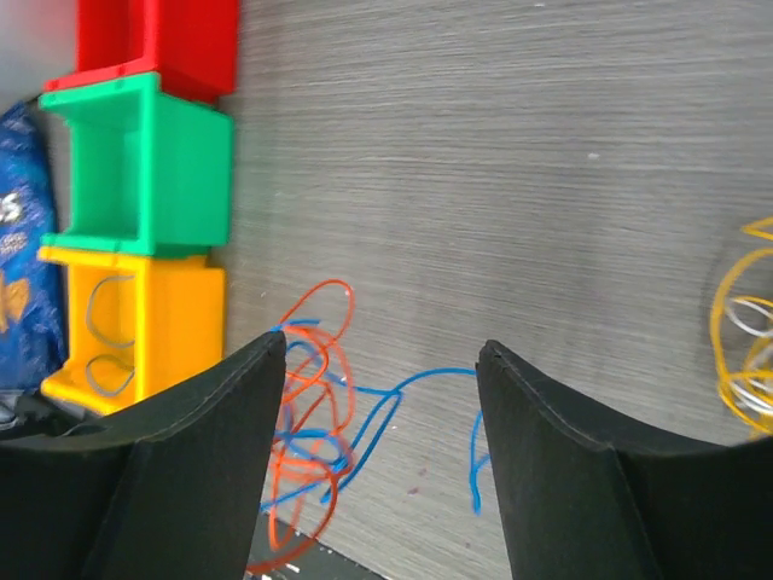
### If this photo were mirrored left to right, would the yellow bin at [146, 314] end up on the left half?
No

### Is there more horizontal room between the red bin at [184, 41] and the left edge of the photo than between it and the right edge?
No

